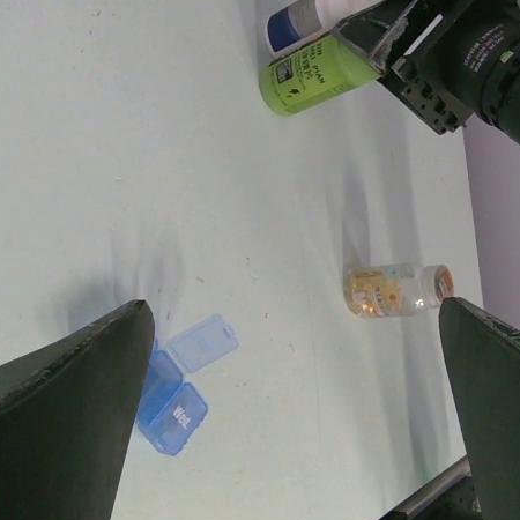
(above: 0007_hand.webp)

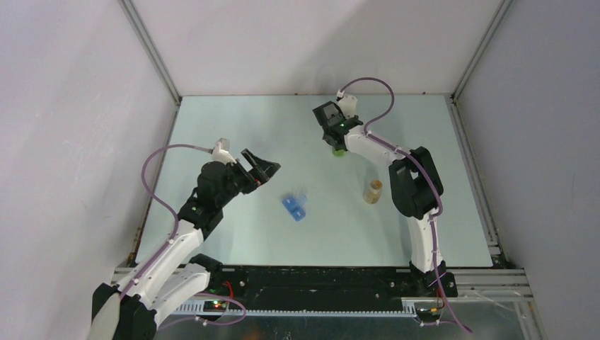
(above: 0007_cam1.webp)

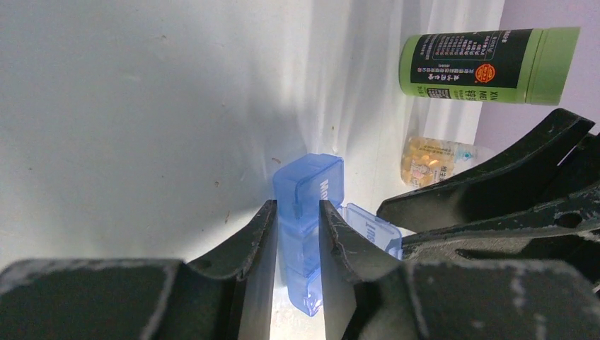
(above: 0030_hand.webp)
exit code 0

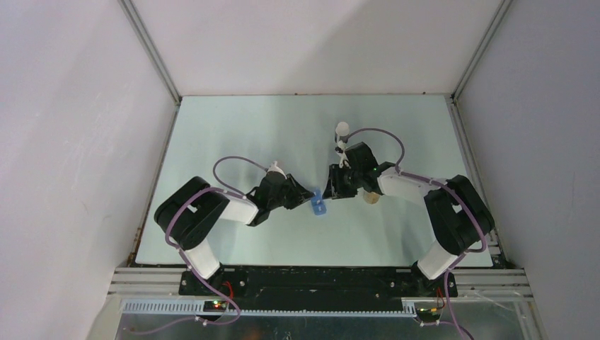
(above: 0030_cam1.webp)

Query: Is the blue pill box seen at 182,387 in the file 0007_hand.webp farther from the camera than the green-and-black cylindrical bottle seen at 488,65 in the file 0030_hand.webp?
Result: yes
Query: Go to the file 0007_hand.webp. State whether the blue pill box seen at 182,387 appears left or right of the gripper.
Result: left
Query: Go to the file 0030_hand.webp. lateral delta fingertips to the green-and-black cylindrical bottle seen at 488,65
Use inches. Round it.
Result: 5 right
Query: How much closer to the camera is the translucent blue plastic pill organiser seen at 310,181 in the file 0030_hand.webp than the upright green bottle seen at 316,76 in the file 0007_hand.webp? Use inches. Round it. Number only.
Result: 10
